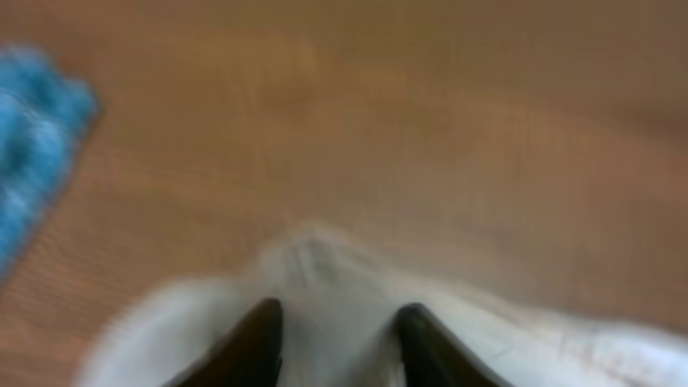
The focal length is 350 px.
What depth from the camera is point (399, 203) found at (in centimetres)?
22.8

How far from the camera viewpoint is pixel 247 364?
0.205ft

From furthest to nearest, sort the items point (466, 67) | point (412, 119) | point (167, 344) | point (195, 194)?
point (466, 67)
point (412, 119)
point (195, 194)
point (167, 344)

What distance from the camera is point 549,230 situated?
0.736ft

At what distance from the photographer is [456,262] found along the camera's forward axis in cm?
21.1

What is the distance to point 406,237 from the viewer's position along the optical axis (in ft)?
0.712

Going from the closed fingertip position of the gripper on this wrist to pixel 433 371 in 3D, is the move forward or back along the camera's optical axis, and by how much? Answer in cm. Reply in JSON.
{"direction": "back", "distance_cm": 3.2}

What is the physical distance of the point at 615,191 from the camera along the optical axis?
24.1 cm

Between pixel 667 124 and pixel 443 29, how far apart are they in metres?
0.191

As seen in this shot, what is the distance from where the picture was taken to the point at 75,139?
0.770 ft

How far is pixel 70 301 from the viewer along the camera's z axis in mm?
189

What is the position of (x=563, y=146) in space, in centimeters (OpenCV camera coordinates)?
(16.1, -3.5, 25.6)

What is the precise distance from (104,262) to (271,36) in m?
0.212

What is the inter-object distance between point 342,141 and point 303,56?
9.0cm

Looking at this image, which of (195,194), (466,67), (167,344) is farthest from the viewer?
(466,67)

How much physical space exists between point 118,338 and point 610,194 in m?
0.317

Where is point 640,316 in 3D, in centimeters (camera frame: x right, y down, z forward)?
(17.2, 7.1, 20.2)

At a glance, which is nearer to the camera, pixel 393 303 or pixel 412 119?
pixel 393 303

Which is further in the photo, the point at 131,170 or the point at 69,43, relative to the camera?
the point at 69,43

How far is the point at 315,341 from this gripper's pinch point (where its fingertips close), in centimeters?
9.7

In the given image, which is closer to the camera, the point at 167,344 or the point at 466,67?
the point at 167,344

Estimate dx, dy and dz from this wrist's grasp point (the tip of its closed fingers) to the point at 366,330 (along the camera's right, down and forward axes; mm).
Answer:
(12, 39, 90)

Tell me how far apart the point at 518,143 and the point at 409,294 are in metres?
0.143

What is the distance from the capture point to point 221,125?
0.818 ft

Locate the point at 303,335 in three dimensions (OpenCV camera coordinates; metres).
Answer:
(-0.022, 0.074, 0.182)

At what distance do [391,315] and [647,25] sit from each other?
0.302 m

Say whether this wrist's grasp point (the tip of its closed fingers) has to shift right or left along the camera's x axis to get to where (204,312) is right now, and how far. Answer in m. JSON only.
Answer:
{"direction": "left", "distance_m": 0.075}
